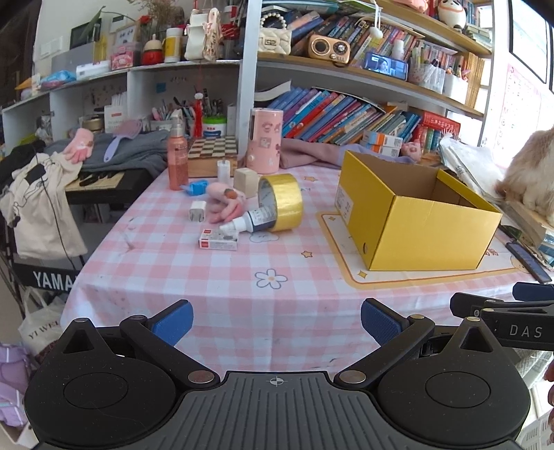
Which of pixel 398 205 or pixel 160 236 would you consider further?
pixel 160 236

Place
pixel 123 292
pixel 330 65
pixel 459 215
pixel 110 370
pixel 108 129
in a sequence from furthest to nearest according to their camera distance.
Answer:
pixel 108 129, pixel 330 65, pixel 459 215, pixel 123 292, pixel 110 370

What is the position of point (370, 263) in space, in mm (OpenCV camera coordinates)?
(129, 34, 345)

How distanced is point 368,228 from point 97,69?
101.7 centimetres

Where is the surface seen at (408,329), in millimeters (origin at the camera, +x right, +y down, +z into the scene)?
(47, 33, 81)

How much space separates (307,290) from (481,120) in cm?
106.0

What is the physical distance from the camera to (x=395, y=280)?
0.337m

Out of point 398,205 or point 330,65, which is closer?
point 398,205

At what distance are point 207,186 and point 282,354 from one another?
324 millimetres

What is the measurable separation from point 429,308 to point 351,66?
28.00 inches

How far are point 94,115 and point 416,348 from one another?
4.176 ft

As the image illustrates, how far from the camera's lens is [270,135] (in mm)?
587

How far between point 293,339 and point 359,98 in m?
0.800

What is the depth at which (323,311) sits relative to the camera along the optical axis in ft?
1.001

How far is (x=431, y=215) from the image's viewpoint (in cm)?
29.6

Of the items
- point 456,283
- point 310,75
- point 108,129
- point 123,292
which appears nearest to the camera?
point 123,292

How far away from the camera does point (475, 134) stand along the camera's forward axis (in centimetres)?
79.9

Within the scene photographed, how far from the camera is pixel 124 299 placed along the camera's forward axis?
27.8cm

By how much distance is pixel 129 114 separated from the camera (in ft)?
2.339

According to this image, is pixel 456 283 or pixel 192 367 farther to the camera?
pixel 456 283

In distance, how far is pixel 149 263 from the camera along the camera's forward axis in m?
0.317

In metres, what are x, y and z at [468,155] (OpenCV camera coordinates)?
(0.684, -0.298, 0.711)

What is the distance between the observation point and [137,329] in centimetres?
8.0
